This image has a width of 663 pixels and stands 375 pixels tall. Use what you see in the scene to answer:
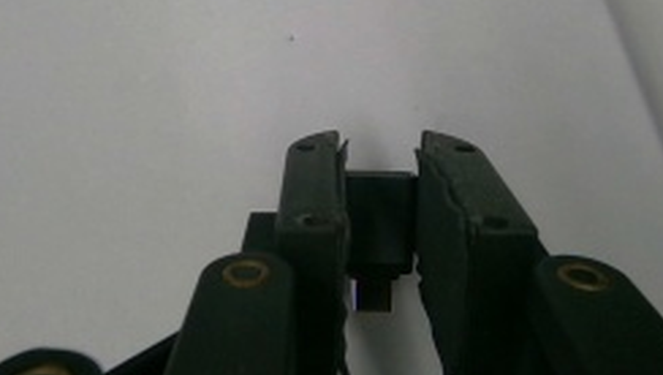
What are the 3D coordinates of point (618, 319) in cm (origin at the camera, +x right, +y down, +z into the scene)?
(2.9, 1.3, 6.1)

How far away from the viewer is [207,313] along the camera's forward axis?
6.2cm

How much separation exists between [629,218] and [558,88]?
3.0 centimetres

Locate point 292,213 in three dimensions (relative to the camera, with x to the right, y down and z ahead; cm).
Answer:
(-0.5, 0.3, 7.6)

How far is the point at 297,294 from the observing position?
0.07m

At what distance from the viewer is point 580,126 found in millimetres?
125

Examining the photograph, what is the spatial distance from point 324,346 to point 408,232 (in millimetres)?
25

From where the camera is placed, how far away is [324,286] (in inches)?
2.89

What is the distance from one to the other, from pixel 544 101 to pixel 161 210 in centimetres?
8.4

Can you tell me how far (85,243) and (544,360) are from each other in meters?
0.09

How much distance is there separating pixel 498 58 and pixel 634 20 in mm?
32

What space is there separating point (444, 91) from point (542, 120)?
2.1 cm

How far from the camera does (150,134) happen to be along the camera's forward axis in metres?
0.13

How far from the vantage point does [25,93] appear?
127 mm

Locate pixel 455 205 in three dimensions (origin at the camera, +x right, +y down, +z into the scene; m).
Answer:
(0.016, 0.002, 0.077)

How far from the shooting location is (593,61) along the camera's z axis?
127 mm

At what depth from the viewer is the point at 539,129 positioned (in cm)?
12.5

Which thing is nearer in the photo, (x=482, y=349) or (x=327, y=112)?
(x=482, y=349)

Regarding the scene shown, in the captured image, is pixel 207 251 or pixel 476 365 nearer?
pixel 476 365

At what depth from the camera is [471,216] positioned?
0.07 meters
